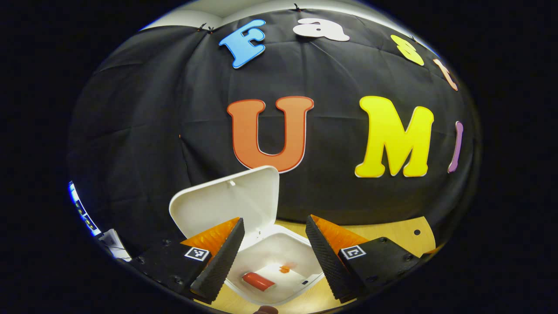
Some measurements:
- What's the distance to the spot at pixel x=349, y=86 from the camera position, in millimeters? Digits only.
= 321
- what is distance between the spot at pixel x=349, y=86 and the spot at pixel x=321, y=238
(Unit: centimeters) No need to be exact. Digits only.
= 44
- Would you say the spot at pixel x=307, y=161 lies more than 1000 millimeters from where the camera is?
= no
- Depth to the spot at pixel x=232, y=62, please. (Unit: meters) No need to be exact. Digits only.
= 0.40
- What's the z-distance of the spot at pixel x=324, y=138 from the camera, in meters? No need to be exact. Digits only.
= 0.38
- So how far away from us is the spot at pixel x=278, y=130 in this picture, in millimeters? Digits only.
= 419
